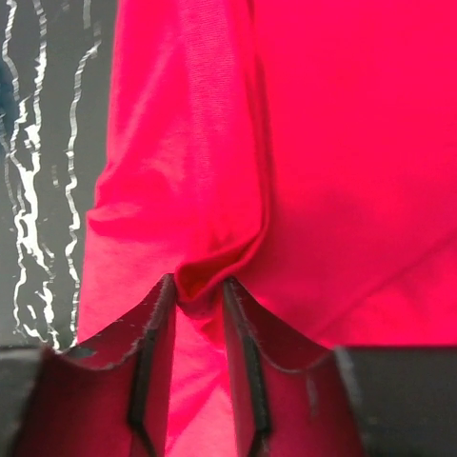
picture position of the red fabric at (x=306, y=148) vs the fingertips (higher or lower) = higher
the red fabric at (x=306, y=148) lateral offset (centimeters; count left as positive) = -3.7
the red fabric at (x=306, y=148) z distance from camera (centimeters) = 12.5
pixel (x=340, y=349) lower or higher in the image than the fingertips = lower
